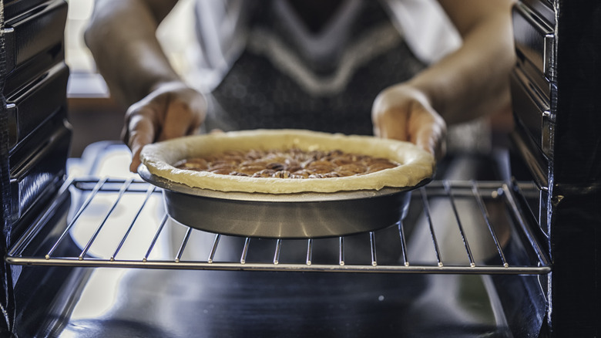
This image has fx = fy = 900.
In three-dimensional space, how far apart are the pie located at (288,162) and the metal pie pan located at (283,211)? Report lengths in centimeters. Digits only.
14.0
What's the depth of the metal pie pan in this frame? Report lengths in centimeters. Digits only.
70.3
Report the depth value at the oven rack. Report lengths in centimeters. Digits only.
72.5
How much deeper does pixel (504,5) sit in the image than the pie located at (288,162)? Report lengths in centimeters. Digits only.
32.0
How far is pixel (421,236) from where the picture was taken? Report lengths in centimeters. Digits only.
87.3
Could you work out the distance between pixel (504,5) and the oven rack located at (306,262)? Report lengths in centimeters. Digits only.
57.7
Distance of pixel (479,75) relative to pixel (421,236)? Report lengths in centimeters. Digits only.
30.6
